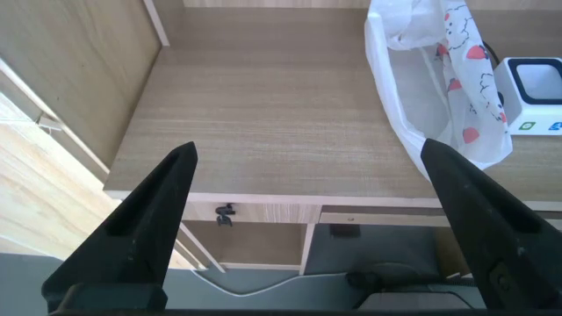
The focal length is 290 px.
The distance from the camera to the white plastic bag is 56.3 centimeters.
